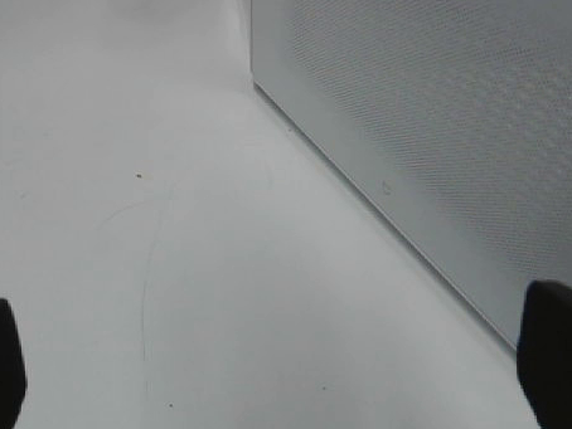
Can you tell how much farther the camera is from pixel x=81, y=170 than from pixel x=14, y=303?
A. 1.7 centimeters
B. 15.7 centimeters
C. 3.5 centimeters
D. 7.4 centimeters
D
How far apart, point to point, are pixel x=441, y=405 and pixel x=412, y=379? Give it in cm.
2.2 centimeters.
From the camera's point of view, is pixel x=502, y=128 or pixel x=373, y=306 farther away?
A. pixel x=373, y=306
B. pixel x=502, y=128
A
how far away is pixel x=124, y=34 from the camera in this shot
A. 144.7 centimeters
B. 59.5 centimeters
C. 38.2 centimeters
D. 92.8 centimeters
B
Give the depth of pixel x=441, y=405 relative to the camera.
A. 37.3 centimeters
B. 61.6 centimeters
A
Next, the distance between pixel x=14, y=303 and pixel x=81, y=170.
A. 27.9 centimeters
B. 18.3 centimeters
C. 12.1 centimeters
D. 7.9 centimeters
C
